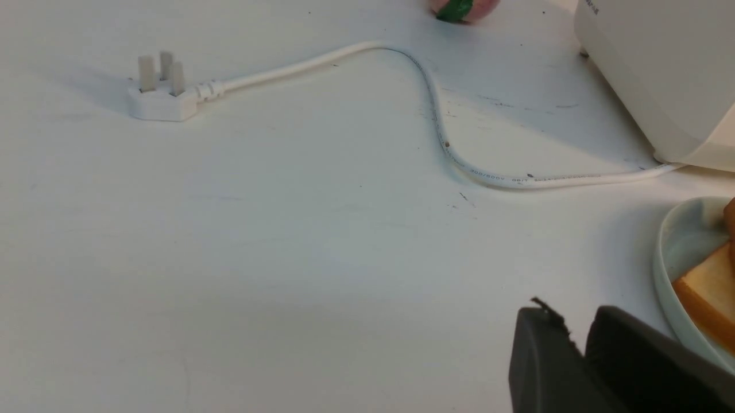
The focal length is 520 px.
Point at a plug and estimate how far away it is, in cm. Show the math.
Location: (162, 101)
Opposite edges: (138, 84), (224, 89)
Apparent size = sqrt((224 - 138)^2 + (89 - 84)^2) = 86 px
Actual size: about 4.7 cm
Distance from the camera = focal length * actual size / apparent size = 520 * 4.7 / 86 = 28.4 cm
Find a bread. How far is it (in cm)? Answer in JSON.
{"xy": [705, 285], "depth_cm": 27.6}
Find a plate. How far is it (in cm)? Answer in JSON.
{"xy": [692, 234], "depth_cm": 32.8}
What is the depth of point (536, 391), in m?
0.092
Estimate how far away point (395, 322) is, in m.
0.236
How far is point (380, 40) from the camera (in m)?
0.424
